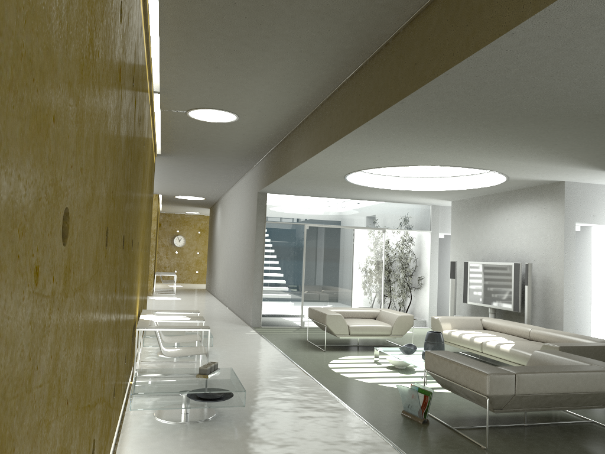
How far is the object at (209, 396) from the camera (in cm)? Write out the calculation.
Edge pixels: (196, 398), (226, 397)
Actual span ≈ 25.1 cm
Span in the image = √((226 − 196)² + (398 − 397)²) = 30 px
Focal length ≈ 520 px
Depth = focal length × actual span / span in the image = 520 × 25.1 / 30 = 435.1 cm
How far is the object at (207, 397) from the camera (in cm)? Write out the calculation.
Edge pixels: (188, 397), (233, 396)
Actual span ≈ 38.5 cm
Span in the image = √((233 − 188)² + (397 − 396)²) = 45 px
Depth = focal length × actual span / span in the image = 520 × 38.5 / 45 = 444.9 cm
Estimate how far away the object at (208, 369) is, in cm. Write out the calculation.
Edge pixels: (196, 376), (218, 364)
Actual span ≈ 23.1 cm
Span in the image = √((218 − 196)² + (376 − 364)²) = 25 px
Depth = focal length × actual span / span in the image = 520 × 23.1 / 25 = 480.5 cm
